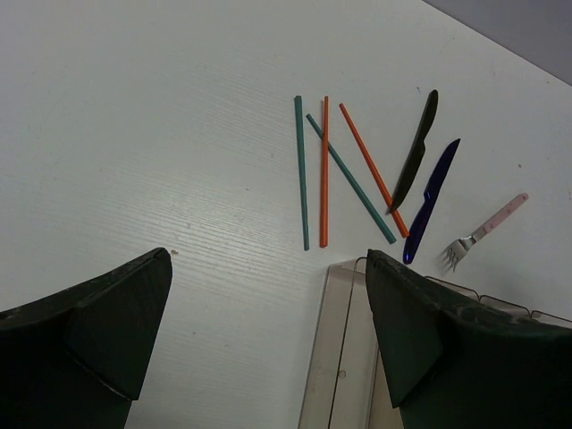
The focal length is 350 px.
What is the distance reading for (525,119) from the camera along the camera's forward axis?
0.569 m

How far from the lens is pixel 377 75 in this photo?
18.94 inches

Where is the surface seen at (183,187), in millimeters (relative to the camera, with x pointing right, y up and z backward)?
(-98, 31, -360)

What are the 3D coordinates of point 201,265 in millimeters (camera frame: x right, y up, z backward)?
(-77, -48, -348)

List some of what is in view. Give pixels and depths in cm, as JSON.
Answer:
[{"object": "chopsticks", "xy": [323, 170], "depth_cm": 41.6}, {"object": "bins", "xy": [344, 340], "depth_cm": 38.0}]

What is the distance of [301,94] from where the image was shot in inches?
17.04

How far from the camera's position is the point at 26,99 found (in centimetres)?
32.9

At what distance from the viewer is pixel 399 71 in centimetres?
49.7

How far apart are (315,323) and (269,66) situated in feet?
1.002

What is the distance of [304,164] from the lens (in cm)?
40.9

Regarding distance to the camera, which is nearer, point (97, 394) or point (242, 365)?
point (97, 394)

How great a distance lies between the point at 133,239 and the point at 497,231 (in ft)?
1.555

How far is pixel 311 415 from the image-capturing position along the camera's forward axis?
351 millimetres

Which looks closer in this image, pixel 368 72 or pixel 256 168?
pixel 256 168

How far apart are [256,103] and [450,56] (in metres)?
0.344

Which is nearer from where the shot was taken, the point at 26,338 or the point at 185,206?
the point at 26,338

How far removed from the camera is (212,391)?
32.6cm

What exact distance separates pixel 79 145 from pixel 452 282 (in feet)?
1.495
